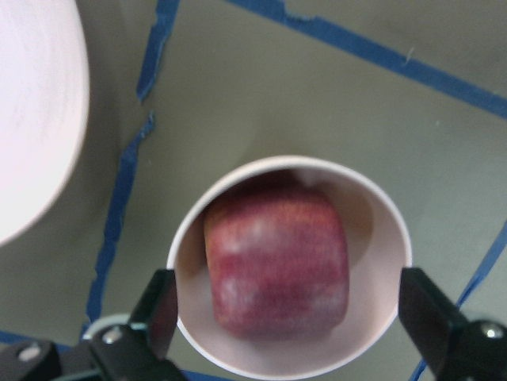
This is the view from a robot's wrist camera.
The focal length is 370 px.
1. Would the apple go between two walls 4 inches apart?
yes
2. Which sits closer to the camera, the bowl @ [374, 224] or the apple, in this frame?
the apple
